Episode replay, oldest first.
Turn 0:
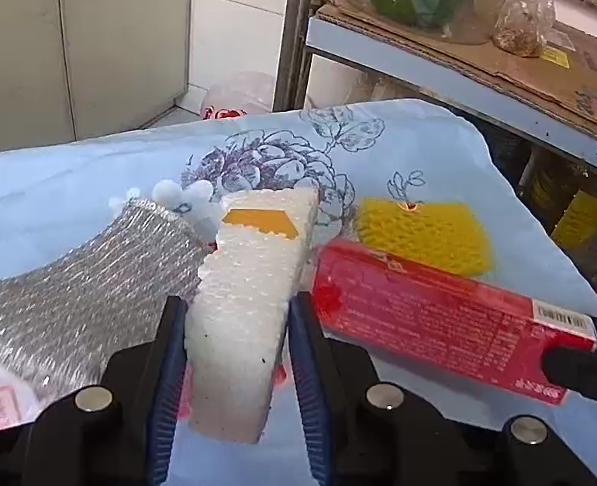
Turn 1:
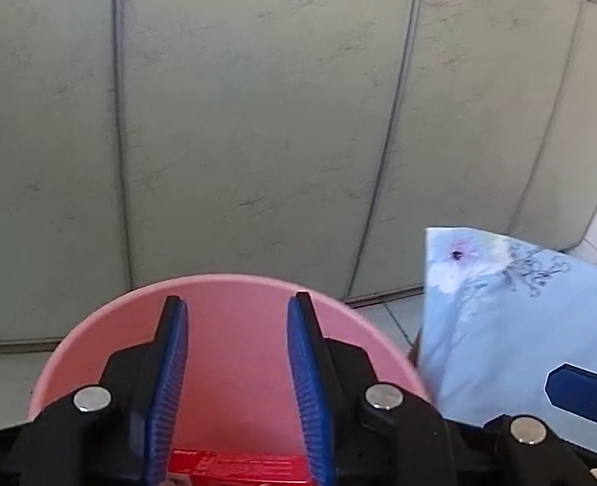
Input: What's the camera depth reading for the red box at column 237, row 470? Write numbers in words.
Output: Three hundred seventy-two millimetres
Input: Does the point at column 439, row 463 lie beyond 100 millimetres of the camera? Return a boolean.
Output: False
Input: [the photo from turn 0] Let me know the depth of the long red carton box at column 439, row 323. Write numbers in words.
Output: One hundred ninety-seven millimetres
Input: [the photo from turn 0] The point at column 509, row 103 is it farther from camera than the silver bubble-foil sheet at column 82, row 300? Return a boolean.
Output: True
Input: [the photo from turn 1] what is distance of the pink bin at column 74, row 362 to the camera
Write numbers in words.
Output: Two hundred fifty-nine millimetres
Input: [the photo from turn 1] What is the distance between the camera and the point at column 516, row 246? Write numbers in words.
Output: Three hundred ninety-three millimetres
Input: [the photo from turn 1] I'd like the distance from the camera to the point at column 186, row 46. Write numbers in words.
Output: Five hundred sixteen millimetres
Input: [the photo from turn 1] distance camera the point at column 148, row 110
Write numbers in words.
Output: Five hundred forty-nine millimetres
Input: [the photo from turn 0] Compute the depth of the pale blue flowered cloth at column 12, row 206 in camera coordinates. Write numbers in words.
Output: Two hundred forty-eight millimetres
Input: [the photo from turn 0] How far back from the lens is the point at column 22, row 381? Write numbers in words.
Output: One hundred thirty-seven millimetres
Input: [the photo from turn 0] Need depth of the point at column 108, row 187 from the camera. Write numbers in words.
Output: Two hundred seventy-four millimetres
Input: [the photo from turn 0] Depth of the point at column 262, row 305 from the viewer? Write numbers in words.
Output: One hundred twenty-six millimetres
